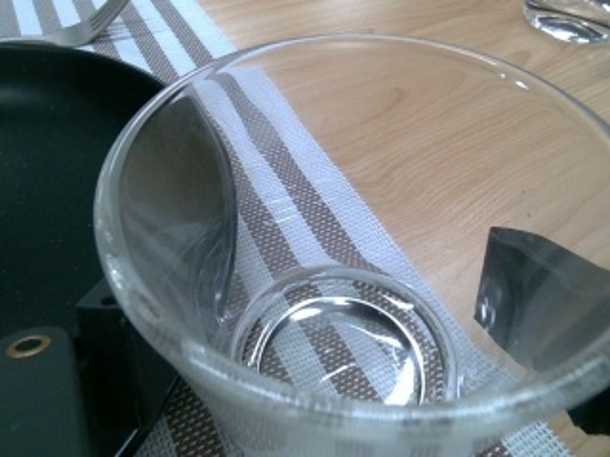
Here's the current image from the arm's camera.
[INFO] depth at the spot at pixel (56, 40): 235 millimetres
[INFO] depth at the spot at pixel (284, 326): 120 millimetres
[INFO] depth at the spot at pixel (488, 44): 244 millimetres
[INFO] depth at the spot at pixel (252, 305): 123 millimetres
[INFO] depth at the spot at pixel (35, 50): 178 millimetres
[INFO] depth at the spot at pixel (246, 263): 133 millimetres
